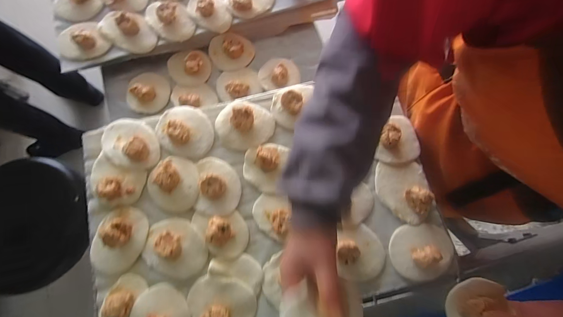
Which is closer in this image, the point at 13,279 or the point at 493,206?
the point at 493,206

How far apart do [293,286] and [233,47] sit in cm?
49.4

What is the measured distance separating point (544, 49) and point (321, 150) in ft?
0.599

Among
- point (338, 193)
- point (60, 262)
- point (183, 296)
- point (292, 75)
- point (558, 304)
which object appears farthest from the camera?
point (60, 262)

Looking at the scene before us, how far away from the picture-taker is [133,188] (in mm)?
489

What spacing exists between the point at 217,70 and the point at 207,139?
188 millimetres

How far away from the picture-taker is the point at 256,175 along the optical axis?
0.493 m

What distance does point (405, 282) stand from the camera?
0.461 meters

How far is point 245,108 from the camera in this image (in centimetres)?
48.8

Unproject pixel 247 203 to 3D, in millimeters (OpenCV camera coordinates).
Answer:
(-60, 80, 501)

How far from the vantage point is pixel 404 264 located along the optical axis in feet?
1.528

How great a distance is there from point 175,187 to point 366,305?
37.4cm

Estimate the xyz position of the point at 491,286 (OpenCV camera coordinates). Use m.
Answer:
(0.279, 0.170, 0.371)

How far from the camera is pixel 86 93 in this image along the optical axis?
134.2cm

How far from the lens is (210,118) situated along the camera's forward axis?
1.725 feet

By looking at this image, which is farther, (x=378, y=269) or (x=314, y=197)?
(x=378, y=269)

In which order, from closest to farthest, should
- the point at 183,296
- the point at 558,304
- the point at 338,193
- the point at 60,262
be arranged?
the point at 338,193 < the point at 558,304 < the point at 183,296 < the point at 60,262

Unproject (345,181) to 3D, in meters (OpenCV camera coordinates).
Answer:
(0.068, 0.025, 0.298)

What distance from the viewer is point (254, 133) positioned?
51.3 centimetres

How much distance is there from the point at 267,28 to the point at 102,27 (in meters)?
0.349

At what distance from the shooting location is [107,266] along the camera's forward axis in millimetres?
454

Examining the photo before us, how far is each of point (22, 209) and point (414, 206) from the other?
0.880 m
